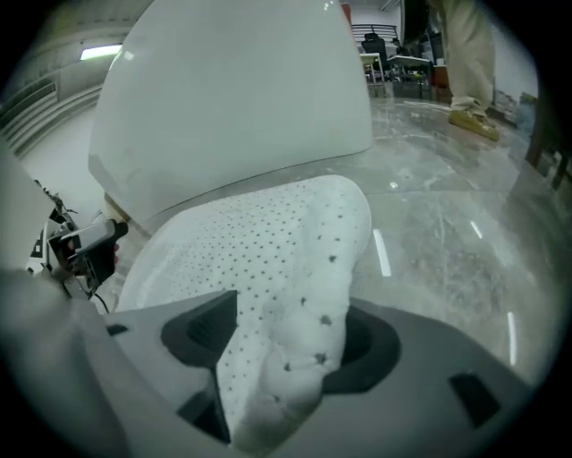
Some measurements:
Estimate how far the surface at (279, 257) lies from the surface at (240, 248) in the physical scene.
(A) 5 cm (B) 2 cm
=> (A) 5 cm
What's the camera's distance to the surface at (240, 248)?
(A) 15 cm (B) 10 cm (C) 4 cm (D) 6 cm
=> (A) 15 cm
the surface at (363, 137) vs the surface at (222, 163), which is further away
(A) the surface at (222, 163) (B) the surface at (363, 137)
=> (A) the surface at (222, 163)
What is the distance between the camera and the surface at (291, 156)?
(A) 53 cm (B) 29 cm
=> (B) 29 cm
